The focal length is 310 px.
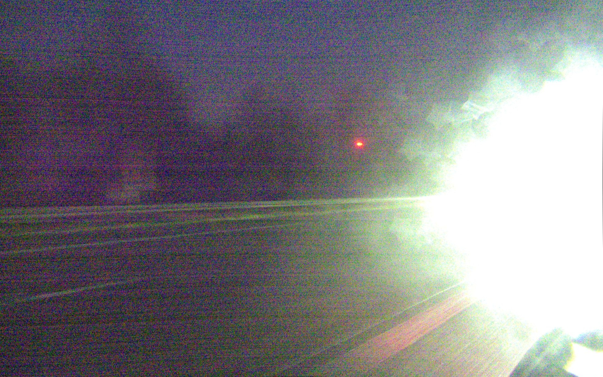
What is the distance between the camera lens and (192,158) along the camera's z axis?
21464 millimetres

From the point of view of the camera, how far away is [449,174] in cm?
4379

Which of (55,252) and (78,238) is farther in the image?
(78,238)

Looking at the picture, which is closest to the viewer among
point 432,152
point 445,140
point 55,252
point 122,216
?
point 55,252

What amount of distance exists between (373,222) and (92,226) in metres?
10.2

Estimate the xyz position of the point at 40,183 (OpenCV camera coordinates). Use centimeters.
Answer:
(-1225, -8, 1488)

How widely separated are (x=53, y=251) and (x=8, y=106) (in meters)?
12.7

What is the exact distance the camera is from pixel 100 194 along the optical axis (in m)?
16.7

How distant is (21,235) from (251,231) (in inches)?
264

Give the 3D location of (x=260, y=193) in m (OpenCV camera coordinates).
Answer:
(-2.63, 0.55, 22.29)

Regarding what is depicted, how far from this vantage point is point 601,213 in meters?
18.0

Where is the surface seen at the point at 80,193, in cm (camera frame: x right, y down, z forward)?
(-1173, 45, 1685)

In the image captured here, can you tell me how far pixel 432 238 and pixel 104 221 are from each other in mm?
12773

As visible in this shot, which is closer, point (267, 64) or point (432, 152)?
point (267, 64)

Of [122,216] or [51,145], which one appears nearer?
[122,216]

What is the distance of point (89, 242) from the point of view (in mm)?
8074

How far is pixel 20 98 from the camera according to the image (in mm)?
17670

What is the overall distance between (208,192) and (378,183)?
59.6 feet

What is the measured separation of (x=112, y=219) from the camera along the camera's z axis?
13080 millimetres

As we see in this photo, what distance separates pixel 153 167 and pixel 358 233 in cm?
1588

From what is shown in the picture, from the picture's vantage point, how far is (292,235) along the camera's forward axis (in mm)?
9338

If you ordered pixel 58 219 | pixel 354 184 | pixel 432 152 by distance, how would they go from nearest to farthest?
pixel 58 219, pixel 354 184, pixel 432 152

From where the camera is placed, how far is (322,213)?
1658 cm
